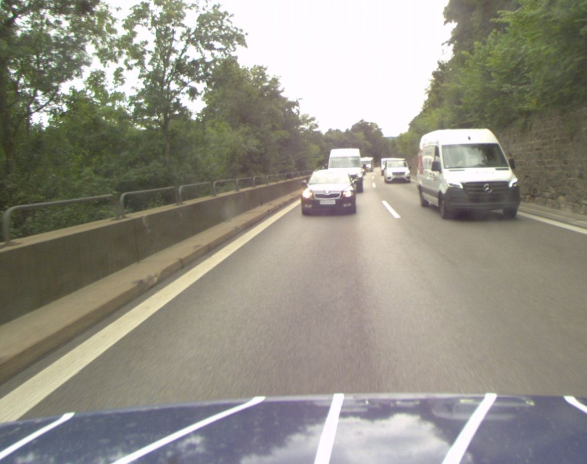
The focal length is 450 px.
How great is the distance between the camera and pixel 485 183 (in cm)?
1260

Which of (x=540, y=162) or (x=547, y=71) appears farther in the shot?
(x=540, y=162)

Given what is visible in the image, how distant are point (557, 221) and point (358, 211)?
6.56 metres

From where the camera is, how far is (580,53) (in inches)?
442

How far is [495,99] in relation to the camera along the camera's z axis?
708 inches

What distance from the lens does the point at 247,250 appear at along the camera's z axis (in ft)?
31.0

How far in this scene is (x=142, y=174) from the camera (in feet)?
65.9

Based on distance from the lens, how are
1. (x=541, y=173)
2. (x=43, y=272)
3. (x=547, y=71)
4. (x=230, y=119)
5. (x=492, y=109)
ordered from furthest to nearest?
1. (x=230, y=119)
2. (x=492, y=109)
3. (x=541, y=173)
4. (x=547, y=71)
5. (x=43, y=272)

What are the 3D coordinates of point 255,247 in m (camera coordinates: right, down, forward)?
(-0.78, 0.28, 9.94)

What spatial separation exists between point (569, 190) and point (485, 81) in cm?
811

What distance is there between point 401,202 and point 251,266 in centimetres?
1183

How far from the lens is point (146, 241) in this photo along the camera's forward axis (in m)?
7.85

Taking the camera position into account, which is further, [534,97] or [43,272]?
[534,97]

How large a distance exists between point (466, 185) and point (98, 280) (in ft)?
33.0

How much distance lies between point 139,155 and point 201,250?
14862mm

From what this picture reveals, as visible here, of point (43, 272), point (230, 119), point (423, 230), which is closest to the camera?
point (43, 272)

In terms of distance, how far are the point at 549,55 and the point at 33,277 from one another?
547 inches

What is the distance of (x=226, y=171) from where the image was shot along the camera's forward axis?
102 feet

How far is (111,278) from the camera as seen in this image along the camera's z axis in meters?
6.74

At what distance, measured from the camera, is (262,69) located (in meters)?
40.6

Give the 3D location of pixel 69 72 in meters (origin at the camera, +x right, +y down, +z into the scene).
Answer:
(-6.28, -4.54, 12.92)

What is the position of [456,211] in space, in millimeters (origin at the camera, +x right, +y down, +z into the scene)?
(5326, -664, 14242)
